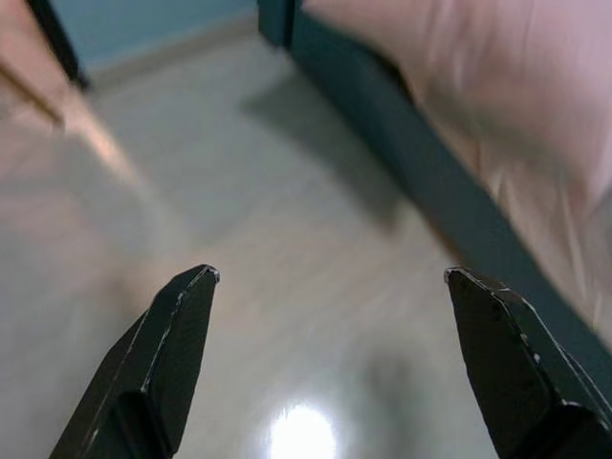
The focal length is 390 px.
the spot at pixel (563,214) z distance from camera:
53 centimeters
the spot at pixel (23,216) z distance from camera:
77 centimeters
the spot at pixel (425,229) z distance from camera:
85 centimeters
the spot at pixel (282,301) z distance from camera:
75 centimeters
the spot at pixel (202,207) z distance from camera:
79 centimeters
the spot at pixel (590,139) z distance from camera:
36 centimeters
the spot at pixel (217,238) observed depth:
77 centimeters
